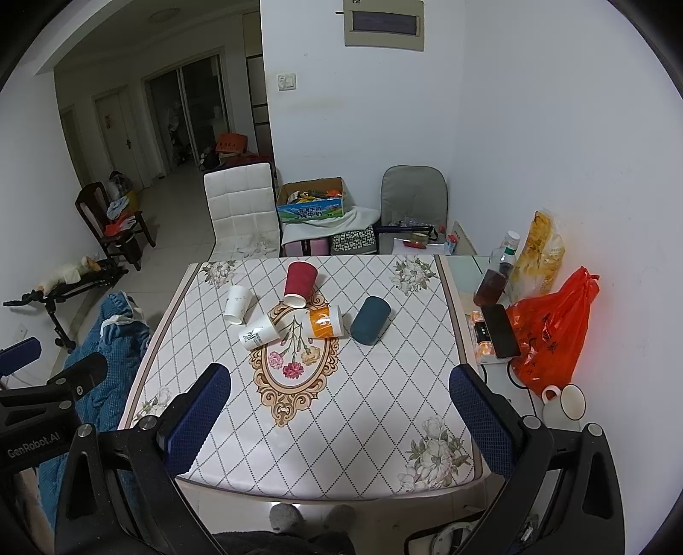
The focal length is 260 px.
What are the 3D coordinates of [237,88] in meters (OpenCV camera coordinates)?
(-1.473, -2.959, 2.808)

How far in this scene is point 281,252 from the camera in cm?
135.5

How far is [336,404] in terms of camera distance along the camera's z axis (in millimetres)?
514

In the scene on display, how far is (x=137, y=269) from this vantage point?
6.479 feet

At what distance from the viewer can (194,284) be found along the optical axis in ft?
2.55

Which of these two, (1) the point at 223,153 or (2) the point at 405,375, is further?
(1) the point at 223,153

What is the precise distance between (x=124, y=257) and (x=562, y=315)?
3200 millimetres

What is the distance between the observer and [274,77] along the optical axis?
0.94 m

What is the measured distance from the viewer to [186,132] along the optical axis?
354.1cm

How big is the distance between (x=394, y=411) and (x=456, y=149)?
50.88 inches

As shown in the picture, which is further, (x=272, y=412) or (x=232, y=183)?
(x=232, y=183)

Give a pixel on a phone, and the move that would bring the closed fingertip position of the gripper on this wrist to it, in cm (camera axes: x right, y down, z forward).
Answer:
(500, 330), offset (38.8, 5.9, 41.2)

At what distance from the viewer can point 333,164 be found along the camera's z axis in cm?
130.9

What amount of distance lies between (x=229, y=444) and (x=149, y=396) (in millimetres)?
266

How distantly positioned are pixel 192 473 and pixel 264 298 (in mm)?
504

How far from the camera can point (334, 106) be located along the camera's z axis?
1075 mm

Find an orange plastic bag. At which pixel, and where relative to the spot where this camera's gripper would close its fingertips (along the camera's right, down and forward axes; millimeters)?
[550,333], offset (457, 57, 297)

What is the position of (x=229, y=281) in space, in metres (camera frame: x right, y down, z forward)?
(-0.344, -0.028, 0.779)

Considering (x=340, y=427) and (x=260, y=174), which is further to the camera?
(x=260, y=174)
